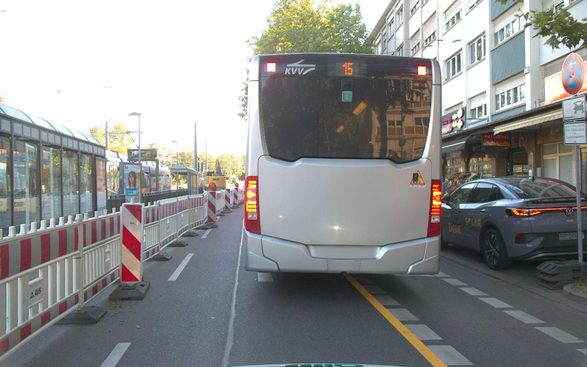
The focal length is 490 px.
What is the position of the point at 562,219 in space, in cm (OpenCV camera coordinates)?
(432, 61, 809)

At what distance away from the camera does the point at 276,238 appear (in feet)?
19.9

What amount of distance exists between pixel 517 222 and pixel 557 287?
1.35 metres

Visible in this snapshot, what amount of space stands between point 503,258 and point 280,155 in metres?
4.86

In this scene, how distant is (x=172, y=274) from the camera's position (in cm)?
818

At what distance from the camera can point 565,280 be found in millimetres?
7261

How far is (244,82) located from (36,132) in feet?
123

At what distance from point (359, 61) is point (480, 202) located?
485 centimetres

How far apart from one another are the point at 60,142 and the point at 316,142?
8651 millimetres

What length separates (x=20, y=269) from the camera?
4.04 m

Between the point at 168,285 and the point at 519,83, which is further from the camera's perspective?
the point at 519,83

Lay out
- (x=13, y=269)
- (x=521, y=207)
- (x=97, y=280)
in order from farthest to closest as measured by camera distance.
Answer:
1. (x=521, y=207)
2. (x=97, y=280)
3. (x=13, y=269)

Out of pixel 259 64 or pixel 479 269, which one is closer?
pixel 259 64

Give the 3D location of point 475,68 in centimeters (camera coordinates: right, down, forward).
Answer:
(910, -548, 2537)

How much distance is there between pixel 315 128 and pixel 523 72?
17.0m

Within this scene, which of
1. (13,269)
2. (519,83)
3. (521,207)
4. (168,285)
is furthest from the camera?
(519,83)

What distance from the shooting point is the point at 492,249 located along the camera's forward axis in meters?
8.73

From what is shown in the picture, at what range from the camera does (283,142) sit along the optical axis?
603cm

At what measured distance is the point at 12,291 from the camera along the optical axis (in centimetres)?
386

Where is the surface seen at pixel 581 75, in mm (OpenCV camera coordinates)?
(4145, -1464, 7214)

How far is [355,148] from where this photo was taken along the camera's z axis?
20.0 feet

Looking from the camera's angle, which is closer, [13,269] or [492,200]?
[13,269]

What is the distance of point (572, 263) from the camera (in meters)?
7.35
